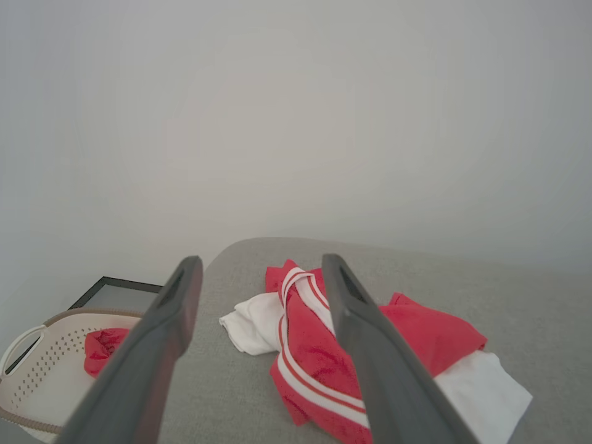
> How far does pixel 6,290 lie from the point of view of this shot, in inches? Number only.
23.4
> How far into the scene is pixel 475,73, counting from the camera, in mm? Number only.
482
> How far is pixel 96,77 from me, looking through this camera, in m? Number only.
0.544
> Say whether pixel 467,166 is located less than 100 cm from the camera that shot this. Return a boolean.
true
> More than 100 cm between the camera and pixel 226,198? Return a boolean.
false
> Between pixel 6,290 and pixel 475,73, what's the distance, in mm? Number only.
993
